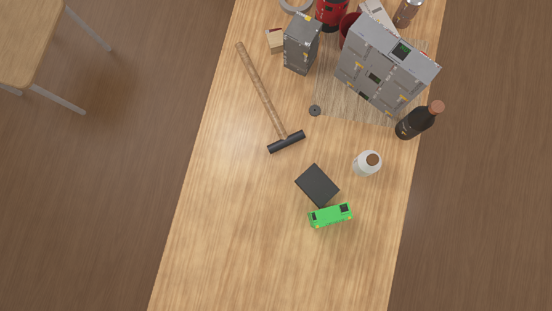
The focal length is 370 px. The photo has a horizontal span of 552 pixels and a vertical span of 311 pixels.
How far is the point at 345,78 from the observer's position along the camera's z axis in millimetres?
1043

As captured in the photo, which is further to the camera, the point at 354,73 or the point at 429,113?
the point at 354,73

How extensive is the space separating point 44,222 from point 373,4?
1.876 meters

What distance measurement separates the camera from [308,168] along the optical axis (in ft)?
3.313

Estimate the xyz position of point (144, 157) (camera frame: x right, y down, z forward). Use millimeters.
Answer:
(-693, 11, 1962)

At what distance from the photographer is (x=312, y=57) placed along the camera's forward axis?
1036 mm

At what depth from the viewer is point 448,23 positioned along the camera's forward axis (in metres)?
2.033

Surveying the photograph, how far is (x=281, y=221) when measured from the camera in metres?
1.025

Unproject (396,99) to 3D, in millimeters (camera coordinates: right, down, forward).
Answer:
(304, -141, 940)

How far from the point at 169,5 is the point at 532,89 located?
2018 mm

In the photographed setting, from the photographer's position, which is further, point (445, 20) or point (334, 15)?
point (445, 20)

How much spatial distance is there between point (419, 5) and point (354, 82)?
0.259 metres

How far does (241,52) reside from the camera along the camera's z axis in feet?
3.552

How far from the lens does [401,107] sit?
0.958 metres

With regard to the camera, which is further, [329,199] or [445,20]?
[445,20]

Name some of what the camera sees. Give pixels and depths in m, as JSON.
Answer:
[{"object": "block", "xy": [275, 42], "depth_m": 1.062}, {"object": "box", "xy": [301, 43], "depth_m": 0.899}, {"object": "bottle", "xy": [366, 163], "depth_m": 0.936}, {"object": "hammer", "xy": [268, 105], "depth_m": 1.054}]

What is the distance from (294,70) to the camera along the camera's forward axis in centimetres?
108.1

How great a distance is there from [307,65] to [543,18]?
5.803 feet
